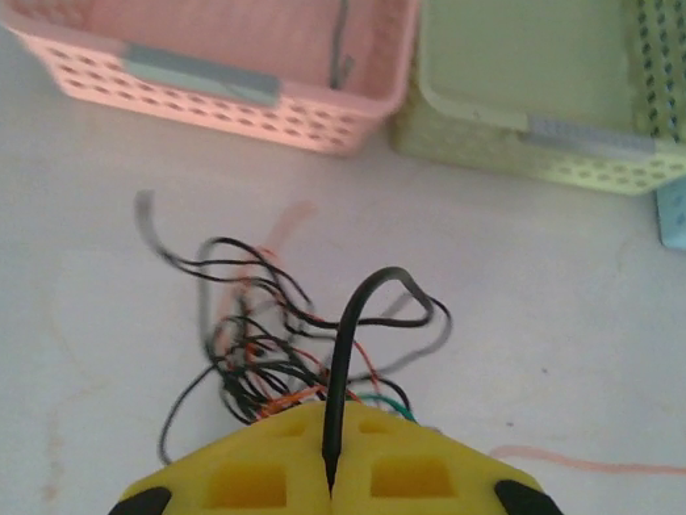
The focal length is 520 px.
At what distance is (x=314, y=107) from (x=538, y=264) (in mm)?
193

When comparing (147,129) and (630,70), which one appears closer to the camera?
(147,129)

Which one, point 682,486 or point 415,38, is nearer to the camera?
point 415,38

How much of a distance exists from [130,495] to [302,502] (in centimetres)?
2.1

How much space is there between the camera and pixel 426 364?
32.4 cm

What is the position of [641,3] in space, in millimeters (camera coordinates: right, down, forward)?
(244, -208, 418)

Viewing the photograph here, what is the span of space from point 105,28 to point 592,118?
358 millimetres

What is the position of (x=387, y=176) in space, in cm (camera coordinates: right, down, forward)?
(3.0, -5.5, 35.2)

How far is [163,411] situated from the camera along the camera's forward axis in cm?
28.4

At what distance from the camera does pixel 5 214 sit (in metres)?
0.292

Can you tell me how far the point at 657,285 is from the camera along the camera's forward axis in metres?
0.376

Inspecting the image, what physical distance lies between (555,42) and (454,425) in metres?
0.307

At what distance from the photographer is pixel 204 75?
252mm

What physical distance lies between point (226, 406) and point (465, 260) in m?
0.178

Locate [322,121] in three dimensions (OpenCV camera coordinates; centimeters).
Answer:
(-1.2, -7.9, 29.6)

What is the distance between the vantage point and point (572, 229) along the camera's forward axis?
373 mm

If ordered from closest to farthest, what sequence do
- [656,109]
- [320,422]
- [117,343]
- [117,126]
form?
[320,422] < [117,343] < [117,126] < [656,109]

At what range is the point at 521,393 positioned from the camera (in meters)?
0.332

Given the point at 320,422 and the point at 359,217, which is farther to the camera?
the point at 359,217

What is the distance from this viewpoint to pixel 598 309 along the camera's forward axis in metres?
0.360

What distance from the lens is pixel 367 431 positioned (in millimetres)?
82

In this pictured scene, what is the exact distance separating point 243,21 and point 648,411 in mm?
381

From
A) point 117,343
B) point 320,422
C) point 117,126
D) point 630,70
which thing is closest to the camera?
point 320,422
